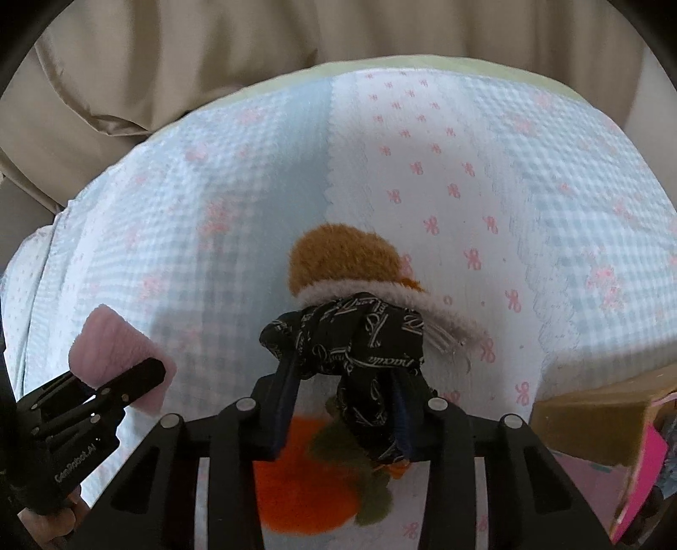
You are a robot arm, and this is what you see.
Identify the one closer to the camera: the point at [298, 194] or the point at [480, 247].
the point at [480, 247]

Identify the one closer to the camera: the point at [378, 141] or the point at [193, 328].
the point at [193, 328]

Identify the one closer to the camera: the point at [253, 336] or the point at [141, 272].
the point at [253, 336]

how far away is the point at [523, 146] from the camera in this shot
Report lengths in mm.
194 millimeters

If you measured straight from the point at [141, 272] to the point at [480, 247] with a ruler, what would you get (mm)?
337 millimeters

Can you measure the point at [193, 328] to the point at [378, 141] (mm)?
243 millimeters

